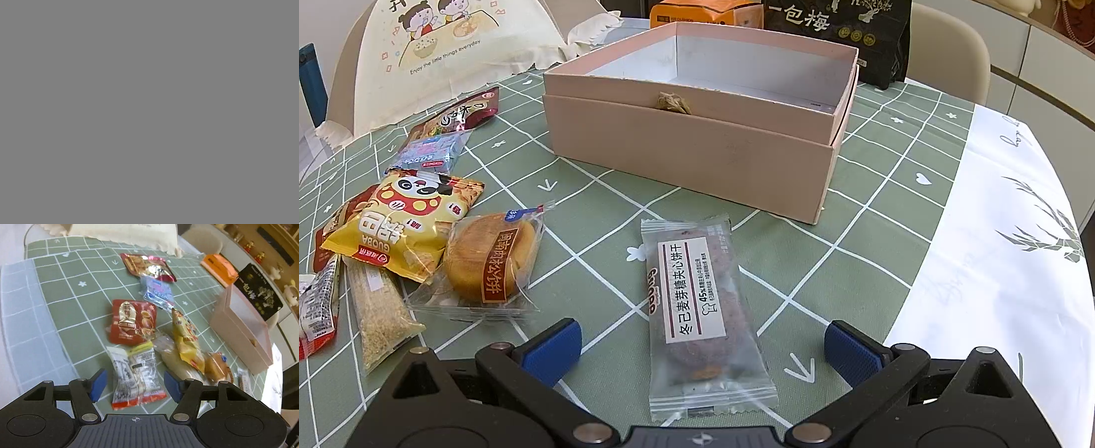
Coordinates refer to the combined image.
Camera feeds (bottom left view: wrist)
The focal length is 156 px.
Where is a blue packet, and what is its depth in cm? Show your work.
Position in the image: (158, 292)
Edges: (141, 284), (174, 301)
Size in the image = sqrt((174 - 141)**2 + (301 - 284)**2) = 37 px
Physical size ~ 7.4 cm
Depth = focal length * physical size / size in the image = 156 * 7.4 / 37 = 31.2 cm
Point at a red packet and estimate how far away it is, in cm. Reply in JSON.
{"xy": [132, 321], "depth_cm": 22.1}
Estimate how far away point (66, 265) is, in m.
0.254
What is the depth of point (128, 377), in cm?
17.5
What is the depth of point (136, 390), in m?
0.172
